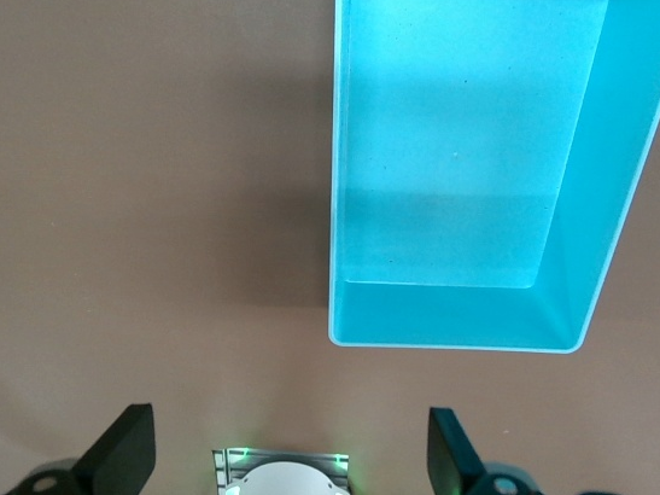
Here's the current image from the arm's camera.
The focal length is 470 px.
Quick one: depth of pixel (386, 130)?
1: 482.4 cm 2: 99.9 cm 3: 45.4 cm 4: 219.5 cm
3
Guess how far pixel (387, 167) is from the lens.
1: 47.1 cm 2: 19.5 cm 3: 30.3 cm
1
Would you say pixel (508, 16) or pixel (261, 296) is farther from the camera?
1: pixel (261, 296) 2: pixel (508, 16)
1
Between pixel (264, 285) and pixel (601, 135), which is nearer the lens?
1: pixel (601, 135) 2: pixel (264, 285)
1
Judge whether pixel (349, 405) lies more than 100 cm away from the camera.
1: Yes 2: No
2
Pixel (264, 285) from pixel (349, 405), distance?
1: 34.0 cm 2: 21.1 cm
2
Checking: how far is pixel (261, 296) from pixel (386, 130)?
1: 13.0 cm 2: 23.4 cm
2
